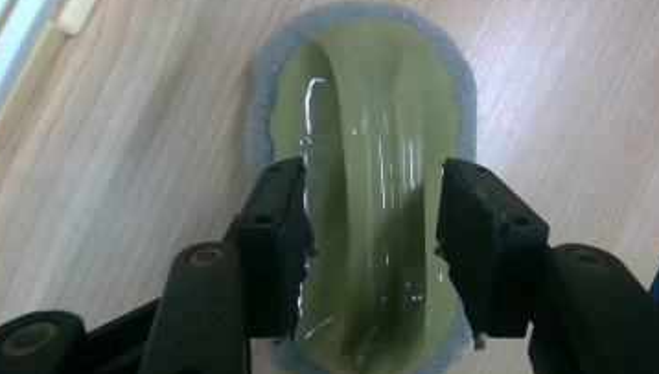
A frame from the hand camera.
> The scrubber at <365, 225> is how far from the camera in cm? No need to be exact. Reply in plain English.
Along the camera's viewing axis, the scrubber at <365, 225> is 9 cm out.
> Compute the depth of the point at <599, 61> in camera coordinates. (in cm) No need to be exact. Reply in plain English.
The range from the camera to the point at <599, 61> is 16 cm.
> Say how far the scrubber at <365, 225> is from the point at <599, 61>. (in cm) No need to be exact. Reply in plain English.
The actual distance between the scrubber at <365, 225> and the point at <599, 61> is close to 13 cm.
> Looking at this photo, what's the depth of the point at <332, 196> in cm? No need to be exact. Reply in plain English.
The camera sees the point at <332, 196> at a depth of 10 cm.
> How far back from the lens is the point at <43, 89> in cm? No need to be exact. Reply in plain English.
The distance between the lens and the point at <43, 89> is 15 cm.
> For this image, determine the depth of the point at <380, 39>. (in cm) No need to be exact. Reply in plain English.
The z-distance from the camera to the point at <380, 39> is 10 cm.
